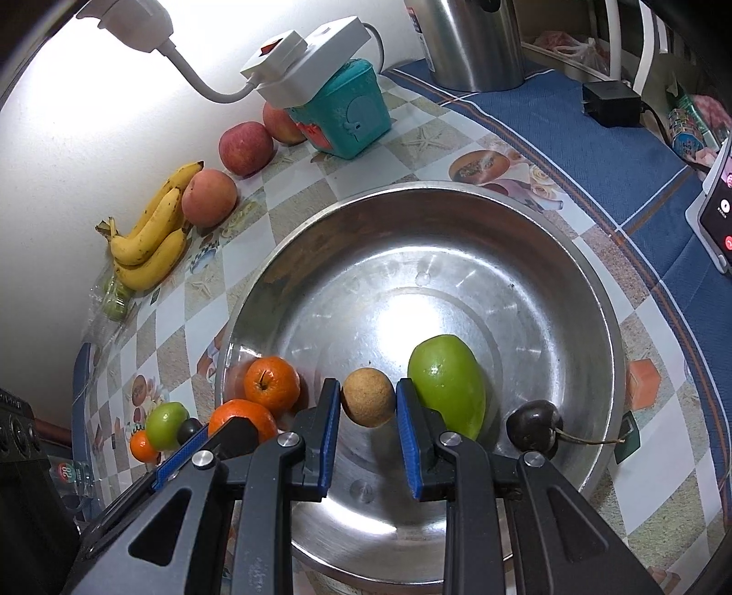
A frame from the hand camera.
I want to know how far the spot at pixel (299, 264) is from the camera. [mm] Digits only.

192

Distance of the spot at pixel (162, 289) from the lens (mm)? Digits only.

311

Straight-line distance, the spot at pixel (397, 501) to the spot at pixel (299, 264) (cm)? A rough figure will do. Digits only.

17

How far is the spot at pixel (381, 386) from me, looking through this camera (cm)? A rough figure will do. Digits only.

12

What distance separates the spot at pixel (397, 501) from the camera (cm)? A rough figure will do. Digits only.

13

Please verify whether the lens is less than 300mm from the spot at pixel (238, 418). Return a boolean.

True

